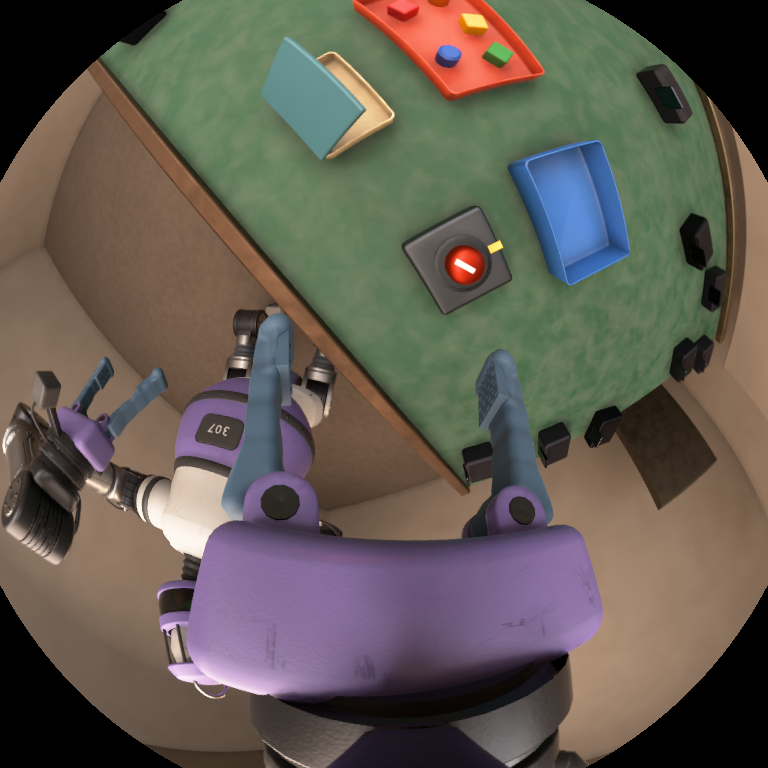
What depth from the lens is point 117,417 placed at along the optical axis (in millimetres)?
161

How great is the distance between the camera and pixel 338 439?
1937 mm

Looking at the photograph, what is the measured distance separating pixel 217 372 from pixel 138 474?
4.129ft

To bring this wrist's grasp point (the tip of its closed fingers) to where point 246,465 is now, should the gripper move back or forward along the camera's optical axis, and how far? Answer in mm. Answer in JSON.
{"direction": "back", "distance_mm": 75}

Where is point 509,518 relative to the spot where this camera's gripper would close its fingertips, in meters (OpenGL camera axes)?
(0.030, -0.053, 0.076)

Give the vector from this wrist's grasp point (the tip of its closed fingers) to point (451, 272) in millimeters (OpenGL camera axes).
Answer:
(86, 132, -184)

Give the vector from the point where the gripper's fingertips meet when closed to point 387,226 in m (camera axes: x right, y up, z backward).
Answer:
(0.001, 0.208, -0.191)

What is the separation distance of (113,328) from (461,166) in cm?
242.3

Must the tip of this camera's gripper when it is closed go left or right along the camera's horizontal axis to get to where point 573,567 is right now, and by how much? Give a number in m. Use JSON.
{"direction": "right", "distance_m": 0.037}

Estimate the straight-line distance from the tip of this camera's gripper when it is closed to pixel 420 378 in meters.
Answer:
0.37

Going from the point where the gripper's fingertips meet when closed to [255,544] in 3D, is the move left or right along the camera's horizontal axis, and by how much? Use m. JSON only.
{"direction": "left", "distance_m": 0.026}

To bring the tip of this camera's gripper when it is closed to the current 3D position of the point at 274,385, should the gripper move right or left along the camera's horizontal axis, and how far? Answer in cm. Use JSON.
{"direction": "left", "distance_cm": 4.3}

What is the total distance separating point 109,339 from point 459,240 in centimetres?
255.8

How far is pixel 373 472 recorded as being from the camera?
2237 mm

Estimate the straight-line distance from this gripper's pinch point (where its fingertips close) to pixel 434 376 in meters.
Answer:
0.37

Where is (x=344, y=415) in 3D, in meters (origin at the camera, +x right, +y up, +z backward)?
(-0.271, -0.216, -1.772)

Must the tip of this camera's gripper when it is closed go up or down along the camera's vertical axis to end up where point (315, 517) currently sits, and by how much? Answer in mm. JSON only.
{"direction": "down", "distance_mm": 47}

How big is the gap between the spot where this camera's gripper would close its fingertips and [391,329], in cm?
30.8

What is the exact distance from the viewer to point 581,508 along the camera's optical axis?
1.36m

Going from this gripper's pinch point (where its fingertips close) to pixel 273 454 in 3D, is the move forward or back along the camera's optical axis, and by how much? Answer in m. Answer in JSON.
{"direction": "back", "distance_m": 0.069}
